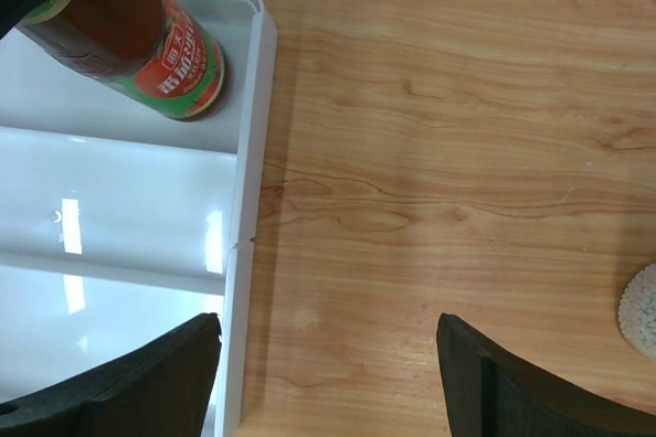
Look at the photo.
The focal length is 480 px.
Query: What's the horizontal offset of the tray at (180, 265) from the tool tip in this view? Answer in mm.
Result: left 101 mm
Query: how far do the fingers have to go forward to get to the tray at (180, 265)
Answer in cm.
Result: around 11 cm
